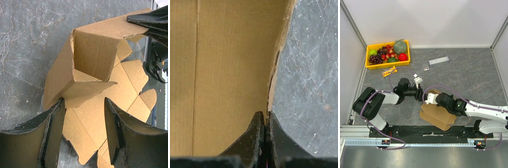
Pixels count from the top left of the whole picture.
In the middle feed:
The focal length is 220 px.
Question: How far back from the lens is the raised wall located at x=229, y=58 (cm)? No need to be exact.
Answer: Approximately 19 cm

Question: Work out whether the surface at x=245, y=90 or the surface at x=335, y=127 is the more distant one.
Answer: The surface at x=335, y=127

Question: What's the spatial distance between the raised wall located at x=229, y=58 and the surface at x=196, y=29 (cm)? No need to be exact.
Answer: Approximately 4 cm

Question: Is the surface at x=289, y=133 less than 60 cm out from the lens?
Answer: Yes

